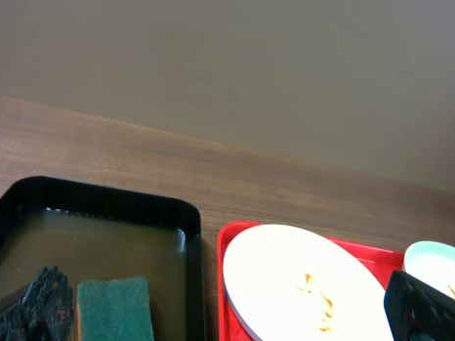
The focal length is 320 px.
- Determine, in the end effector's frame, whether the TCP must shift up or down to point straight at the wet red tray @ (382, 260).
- The gripper should go down.
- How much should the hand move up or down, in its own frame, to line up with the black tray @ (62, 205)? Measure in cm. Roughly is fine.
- Go 10 centimetres down.
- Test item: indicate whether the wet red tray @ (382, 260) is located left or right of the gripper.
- Right, as far as I can tell.
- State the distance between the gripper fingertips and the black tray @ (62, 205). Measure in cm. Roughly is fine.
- It measures 30 centimetres.
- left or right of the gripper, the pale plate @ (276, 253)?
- I'm going with right.
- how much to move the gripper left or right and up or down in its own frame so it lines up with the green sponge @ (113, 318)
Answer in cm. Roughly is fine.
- Shift 8 centimetres left and 12 centimetres down.
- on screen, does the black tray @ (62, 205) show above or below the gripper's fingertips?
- In the picture, the black tray @ (62, 205) is above the gripper's fingertips.
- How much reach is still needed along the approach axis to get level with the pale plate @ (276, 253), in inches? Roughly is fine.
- 9 inches forward.
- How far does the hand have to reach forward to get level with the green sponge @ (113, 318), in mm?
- Roughly 88 millimetres.
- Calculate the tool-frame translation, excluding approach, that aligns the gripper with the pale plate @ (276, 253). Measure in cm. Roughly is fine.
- You'd move 6 centimetres right and 17 centimetres down.
